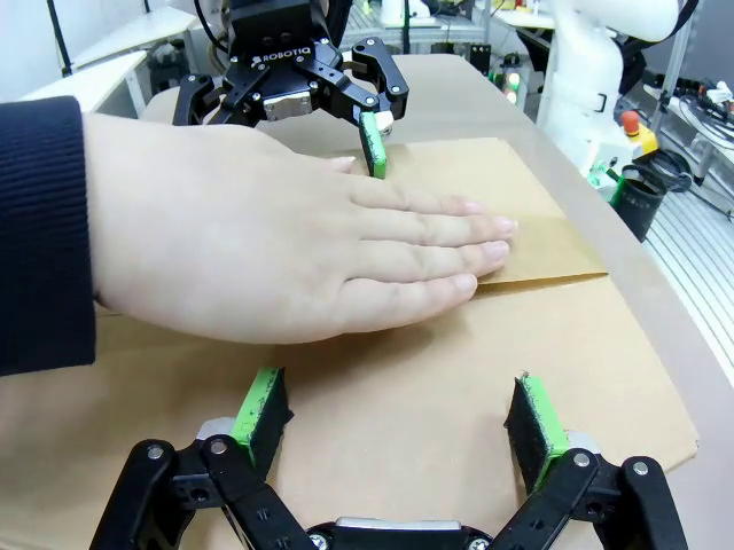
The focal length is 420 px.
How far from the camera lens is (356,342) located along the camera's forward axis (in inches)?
6.50

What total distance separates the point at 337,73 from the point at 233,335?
19.5 cm

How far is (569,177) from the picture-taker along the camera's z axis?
1.430ft

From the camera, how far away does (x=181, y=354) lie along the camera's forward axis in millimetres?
164

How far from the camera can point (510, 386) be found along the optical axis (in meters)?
0.15

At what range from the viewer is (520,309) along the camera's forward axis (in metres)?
0.17

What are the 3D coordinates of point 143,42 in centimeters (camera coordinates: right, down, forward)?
(-81.6, -86.9, 118.6)

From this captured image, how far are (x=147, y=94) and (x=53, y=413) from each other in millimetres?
2665

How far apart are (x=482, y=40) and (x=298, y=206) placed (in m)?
1.66

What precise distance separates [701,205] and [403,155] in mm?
729

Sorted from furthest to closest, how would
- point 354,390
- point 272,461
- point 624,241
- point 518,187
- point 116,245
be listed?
1. point 624,241
2. point 518,187
3. point 354,390
4. point 272,461
5. point 116,245

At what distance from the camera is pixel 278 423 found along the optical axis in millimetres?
128

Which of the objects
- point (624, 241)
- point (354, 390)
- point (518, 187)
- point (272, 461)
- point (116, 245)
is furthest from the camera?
point (624, 241)

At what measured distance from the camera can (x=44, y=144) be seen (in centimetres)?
7.6

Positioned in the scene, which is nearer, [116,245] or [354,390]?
[116,245]

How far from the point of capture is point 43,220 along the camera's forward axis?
2.97 inches

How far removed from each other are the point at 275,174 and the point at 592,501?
0.425 feet

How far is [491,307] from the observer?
0.17m

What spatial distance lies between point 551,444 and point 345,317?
0.07m

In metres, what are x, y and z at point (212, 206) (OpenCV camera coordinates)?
(-0.043, -0.020, 0.108)

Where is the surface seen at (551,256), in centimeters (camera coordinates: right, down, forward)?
(9.2, -1.3, 19.6)

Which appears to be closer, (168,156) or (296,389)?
(168,156)
